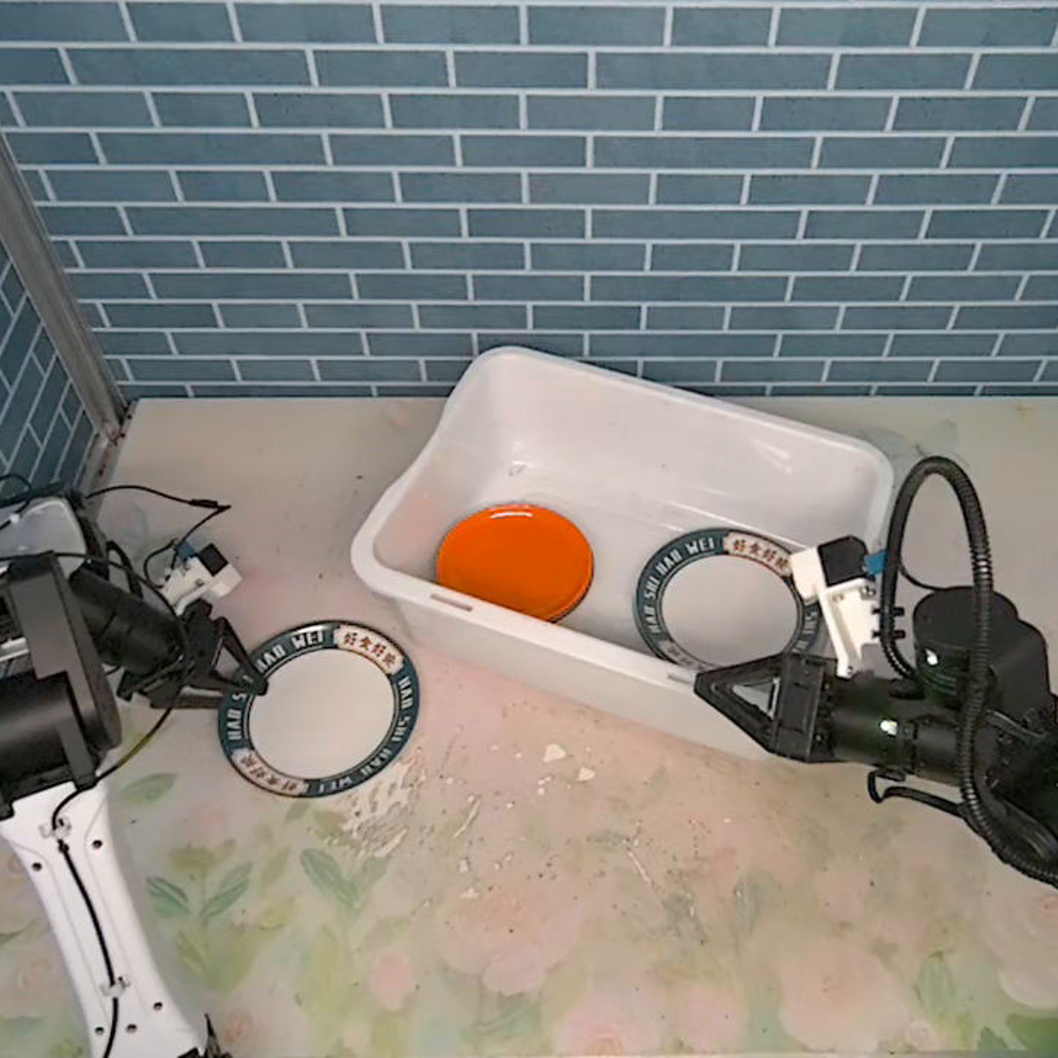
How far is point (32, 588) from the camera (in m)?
0.63
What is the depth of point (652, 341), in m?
1.21
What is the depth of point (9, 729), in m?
0.61
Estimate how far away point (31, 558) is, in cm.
66.6
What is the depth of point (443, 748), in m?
0.96
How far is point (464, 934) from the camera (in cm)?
85.9
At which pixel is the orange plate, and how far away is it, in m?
(532, 558), 1.063 m
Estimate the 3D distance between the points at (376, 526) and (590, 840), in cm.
32.6
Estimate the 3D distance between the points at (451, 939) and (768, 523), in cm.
52.3
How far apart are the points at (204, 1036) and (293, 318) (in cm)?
74.8
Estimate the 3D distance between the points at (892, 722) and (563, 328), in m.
0.66
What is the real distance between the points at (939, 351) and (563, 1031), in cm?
82.2
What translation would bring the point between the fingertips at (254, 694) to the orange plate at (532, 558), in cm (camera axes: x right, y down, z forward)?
25.1, -12.0, 8.2
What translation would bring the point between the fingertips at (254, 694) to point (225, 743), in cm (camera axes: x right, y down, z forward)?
-1.5, 3.8, -3.5
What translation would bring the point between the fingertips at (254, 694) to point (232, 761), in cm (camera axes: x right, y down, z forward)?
-0.7, 5.1, -4.1
